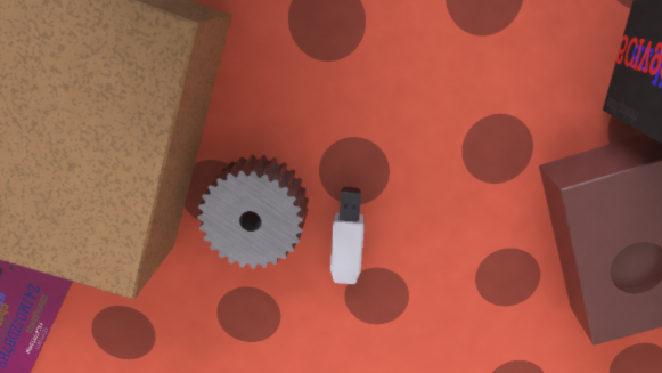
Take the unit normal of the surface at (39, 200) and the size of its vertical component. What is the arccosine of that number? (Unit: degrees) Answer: 0 degrees
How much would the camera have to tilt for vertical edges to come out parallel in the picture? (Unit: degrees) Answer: 71 degrees
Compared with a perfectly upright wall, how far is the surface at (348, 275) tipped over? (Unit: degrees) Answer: 78 degrees
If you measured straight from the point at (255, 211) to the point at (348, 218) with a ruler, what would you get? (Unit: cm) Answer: 3.7 cm
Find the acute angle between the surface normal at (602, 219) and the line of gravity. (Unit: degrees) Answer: 0 degrees
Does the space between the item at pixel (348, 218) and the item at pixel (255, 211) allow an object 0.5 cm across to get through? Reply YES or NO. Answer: YES
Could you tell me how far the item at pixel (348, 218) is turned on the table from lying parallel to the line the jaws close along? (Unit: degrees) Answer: 86 degrees
